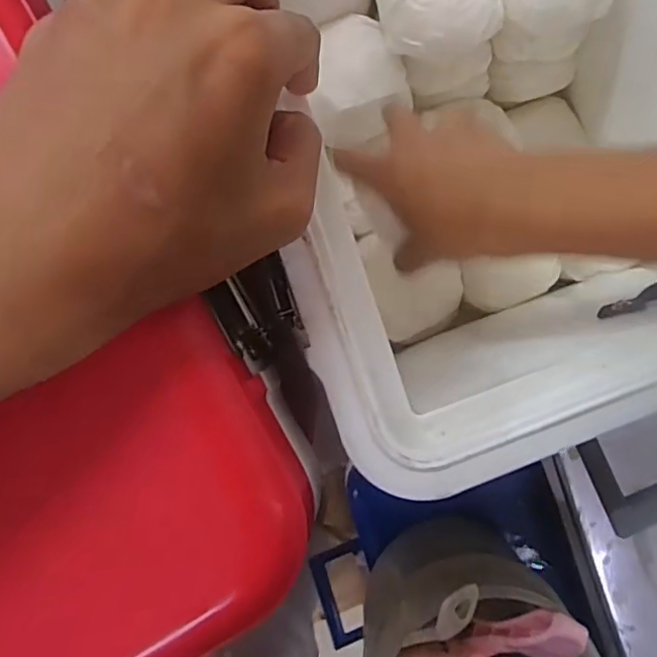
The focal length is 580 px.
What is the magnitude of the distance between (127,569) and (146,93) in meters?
0.145

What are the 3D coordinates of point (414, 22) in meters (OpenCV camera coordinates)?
(0.058, -0.204, 0.363)

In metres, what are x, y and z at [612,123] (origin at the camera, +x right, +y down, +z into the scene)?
(0.233, -0.169, 0.437)

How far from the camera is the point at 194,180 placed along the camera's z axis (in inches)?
6.30

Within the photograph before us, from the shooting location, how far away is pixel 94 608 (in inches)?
7.96

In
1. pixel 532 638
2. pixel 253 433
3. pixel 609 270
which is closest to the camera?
pixel 253 433

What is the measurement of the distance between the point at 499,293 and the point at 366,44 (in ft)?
0.715

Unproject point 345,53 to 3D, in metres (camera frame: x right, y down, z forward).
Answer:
(0.014, -0.194, 0.393)

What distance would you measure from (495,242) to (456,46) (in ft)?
0.646

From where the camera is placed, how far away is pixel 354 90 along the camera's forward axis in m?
0.396

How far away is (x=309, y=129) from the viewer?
0.194m

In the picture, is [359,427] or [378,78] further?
[378,78]

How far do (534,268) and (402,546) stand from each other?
28.7 cm

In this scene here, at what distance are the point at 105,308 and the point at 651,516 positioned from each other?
0.264 metres

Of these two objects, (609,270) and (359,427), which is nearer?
(359,427)

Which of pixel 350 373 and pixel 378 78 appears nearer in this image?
pixel 350 373

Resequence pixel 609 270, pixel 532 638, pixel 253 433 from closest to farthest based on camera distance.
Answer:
1. pixel 253 433
2. pixel 532 638
3. pixel 609 270

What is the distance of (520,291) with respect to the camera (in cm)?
46.3

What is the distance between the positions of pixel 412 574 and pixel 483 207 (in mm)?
394

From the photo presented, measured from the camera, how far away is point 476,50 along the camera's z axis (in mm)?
401

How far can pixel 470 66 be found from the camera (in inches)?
16.34

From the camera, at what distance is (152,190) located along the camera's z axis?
157mm

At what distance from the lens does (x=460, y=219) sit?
10.72 inches
